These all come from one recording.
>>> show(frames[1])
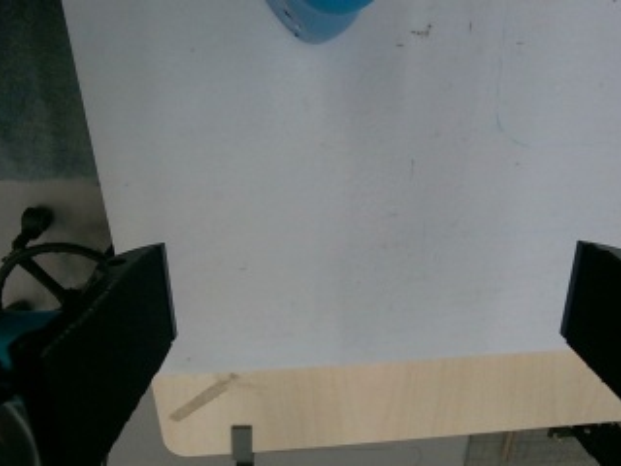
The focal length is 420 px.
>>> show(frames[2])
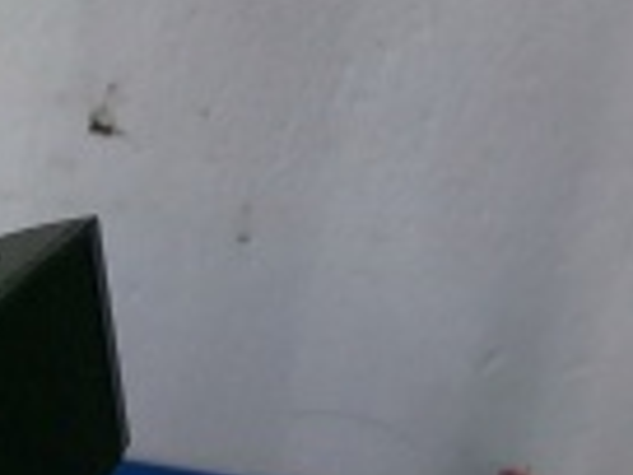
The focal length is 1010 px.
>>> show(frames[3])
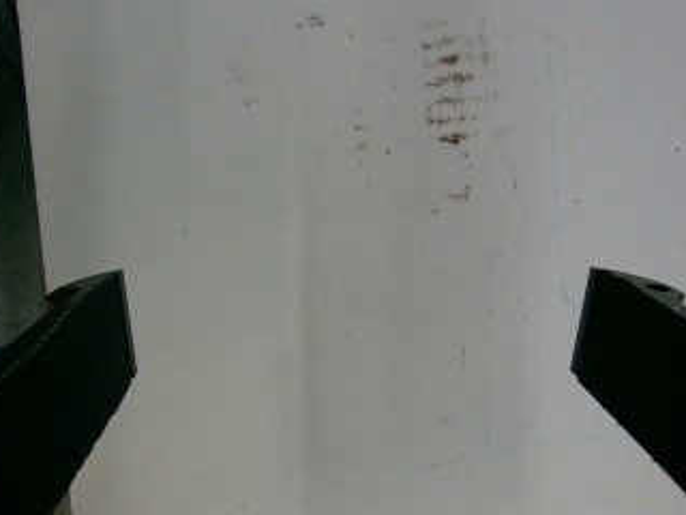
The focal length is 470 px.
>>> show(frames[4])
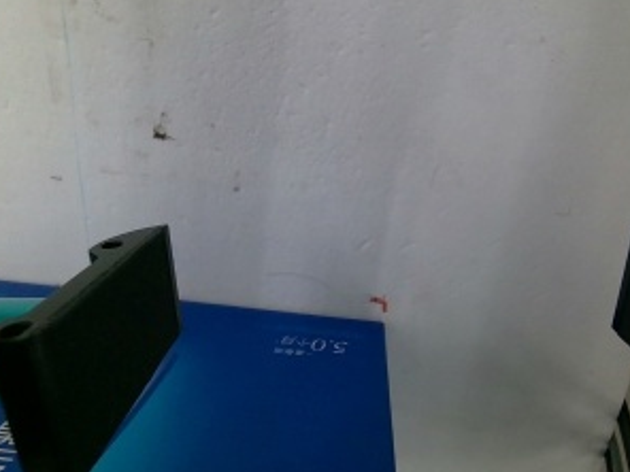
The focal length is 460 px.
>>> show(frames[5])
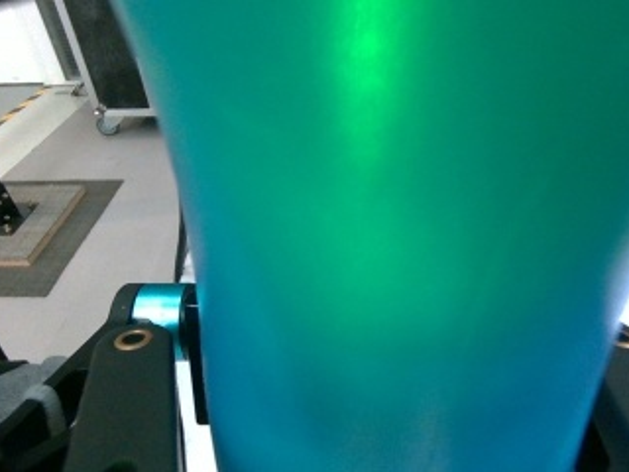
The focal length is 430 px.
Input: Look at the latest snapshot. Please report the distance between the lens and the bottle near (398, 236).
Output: 4.8 cm
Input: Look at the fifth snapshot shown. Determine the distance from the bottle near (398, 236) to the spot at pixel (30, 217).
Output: 195.5 cm
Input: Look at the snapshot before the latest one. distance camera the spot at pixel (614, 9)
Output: 18.7 cm
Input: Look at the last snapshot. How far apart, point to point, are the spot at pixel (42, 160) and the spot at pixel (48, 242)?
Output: 77.0 cm
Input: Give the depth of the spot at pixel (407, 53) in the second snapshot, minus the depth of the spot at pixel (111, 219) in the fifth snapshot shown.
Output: -142.5 cm
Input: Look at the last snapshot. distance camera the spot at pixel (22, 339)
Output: 118.9 cm
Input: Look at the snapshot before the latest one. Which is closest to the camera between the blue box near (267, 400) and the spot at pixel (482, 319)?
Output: the blue box near (267, 400)
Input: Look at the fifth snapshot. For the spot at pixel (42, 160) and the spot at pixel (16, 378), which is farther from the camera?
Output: the spot at pixel (42, 160)
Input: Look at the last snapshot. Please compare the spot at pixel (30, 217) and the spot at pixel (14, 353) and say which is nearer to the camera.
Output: the spot at pixel (14, 353)
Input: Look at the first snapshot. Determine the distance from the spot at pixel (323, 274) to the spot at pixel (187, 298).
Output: 11.6 cm
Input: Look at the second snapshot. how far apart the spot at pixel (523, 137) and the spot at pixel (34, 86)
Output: 11.8 cm
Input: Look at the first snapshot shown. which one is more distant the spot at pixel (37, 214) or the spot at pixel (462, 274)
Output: the spot at pixel (37, 214)
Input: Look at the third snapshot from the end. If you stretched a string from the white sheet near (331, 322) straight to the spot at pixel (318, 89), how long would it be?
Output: 13.5 cm
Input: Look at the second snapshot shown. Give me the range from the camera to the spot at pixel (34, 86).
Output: 25.8 cm
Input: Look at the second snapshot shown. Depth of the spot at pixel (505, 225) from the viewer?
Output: 24.3 cm
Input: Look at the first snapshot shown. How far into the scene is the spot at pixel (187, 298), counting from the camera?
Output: 35.7 cm
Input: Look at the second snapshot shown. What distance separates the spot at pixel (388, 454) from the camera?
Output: 26.2 cm
